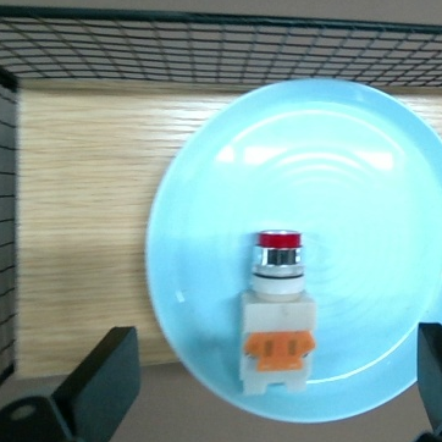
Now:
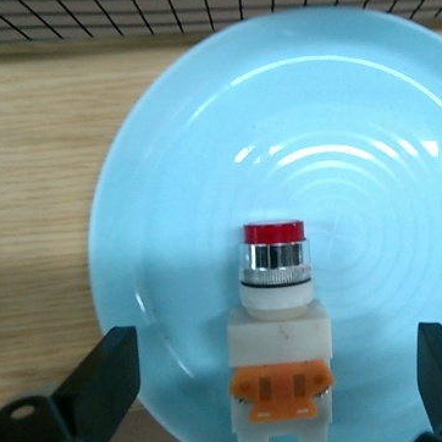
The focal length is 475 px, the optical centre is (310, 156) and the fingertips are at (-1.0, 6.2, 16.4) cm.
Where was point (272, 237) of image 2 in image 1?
[279, 243]
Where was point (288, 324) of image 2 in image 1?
[288, 305]
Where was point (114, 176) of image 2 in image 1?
[165, 190]
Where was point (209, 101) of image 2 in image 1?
[236, 139]
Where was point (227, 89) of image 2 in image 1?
[250, 130]
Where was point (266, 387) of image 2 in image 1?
[269, 347]
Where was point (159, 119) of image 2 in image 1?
[200, 150]
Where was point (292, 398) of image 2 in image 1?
[286, 356]
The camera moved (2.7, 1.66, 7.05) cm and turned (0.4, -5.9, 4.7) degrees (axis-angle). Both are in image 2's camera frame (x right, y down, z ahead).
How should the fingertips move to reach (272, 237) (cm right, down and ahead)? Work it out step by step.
Match in image 1: (279, 243)
Lens distortion: small
With the camera's turn undone = (279, 243) rotated by (-0.4, 5.9, -4.7) degrees = (335, 247)
Disparity in x = 335 - 272 = 63 px
Pixels from centre = 335 - 310 = 25 px
Depth = (focal length · move right - pixels from centre · move ahead) / disparity = (475 · 2.7 - 25 · 7.05) / 63 = (1282.5 - 176.25) / 63 = 1106.25 / 63 = 17.6 cm
Right of the camera = (x - centre x) · depth / focal length = (272 - 310) · 17.6 / 475 = -1.4 cm
Down from the camera = (y - centre y) · depth / focal length = (237 - 156) · 17.6 / 475 = 3.0 cm
Offset = (right, down, depth) - fingertips = (-1.4, 3.0, 17.6) - (-1.0, 6.2, 16.4) = (-0.4, -3.2, 1.2) cm
Between the fingers? no
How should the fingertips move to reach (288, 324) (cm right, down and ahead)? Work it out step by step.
Match in image 1: (288, 305)
Lens distortion: small
With the camera's turn undone = (288, 305) rotated by (-0.4, 5.9, -4.7) degrees = (349, 308)
Disparity in x = 349 - 288 = 61 px
Pixels from centre = 349 - 310 = 39 px
Depth = (focal length · move right - pixels from centre · move ahead) / disparity = (475 · 2.7 - 39 · 7.05) / 61 = (1282.5 - 274.95) / 61 = 1007.55 / 61 = 16.5 cm
Right of the camera = (x - centre x) · depth / focal length = (288 - 310) · 16.5 / 475 = -0.8 cm
Down from the camera = (y - centre y) · depth / focal length = (324 - 156) · 16.5 / 475 = 5.8 cm
Offset = (right, down, depth) - fingertips = (-0.8, 5.8, 16.5) - (-1.0, 6.2, 16.4) = (0.2, -0.4, 0.1) cm
Between the fingers? yes
